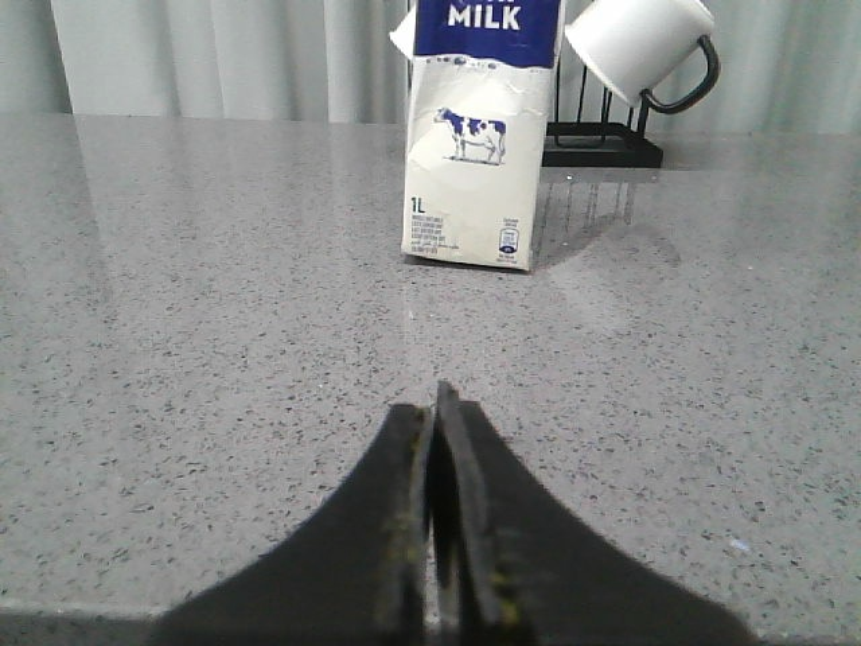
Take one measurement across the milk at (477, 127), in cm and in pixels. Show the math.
Physical span ~ 7.2 cm
Endpoints: (408, 120), (544, 135)
Span in the image = sqrt((544 - 408)**2 + (135 - 120)**2) = 137 px
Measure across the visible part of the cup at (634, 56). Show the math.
Physical span ~ 10.7 cm
Endpoints: (580, 56), (717, 56)
Span in the image = 717 - 580 = 137 px
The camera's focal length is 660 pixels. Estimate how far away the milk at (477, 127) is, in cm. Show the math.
Depth = focal length * physical span / span in the image = 660 * 7.2 / 137 = 34.7 cm
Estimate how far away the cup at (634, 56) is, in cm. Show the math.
Depth = focal length * physical span / span in the image = 660 * 10.7 / 137 = 51.5 cm
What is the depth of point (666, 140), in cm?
69.5
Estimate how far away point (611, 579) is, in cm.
6.4
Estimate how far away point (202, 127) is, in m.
0.714
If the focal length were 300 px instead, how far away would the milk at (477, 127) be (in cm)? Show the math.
Depth = focal length * physical span / span in the image = 300 * 7.2 / 137 = 15.8 cm
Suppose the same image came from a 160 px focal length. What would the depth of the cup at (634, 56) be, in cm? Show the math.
Depth = focal length * physical span / span in the image = 160 * 10.7 / 137 = 12.5 cm
